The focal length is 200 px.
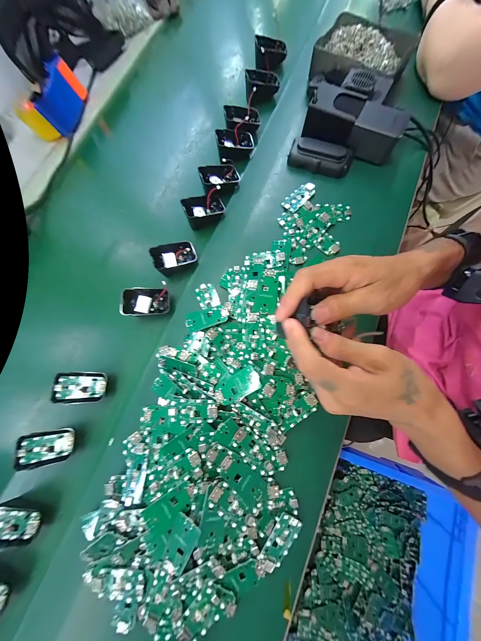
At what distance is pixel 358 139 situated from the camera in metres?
0.343

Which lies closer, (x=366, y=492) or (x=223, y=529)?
(x=223, y=529)

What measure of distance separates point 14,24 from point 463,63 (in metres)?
0.942

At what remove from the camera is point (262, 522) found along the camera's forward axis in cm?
25.4

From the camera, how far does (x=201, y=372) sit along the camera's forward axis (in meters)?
0.285

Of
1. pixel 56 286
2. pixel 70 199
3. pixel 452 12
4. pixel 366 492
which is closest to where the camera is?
pixel 452 12

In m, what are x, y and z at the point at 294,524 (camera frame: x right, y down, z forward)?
(0.067, 0.251, 0.249)

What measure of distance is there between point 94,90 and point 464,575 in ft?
4.518

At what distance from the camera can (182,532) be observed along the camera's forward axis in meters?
0.232

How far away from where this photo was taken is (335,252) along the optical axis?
0.332 meters

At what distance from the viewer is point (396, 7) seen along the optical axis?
0.460 m

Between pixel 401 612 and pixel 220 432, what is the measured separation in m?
0.682

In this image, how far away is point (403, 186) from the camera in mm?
356

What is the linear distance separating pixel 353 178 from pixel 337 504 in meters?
0.759

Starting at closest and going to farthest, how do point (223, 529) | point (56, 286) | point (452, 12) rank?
1. point (223, 529)
2. point (452, 12)
3. point (56, 286)

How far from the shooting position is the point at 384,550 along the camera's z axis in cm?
49.6

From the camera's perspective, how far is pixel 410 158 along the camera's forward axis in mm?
368

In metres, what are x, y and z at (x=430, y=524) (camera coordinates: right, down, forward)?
(0.462, 0.497, 0.495)

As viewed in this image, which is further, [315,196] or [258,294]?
[315,196]

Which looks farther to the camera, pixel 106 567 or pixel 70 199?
pixel 70 199

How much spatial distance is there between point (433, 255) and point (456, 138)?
0.568 metres

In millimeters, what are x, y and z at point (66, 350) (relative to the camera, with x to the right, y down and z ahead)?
(-748, 131, 874)

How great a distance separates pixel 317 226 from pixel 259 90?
0.330 metres
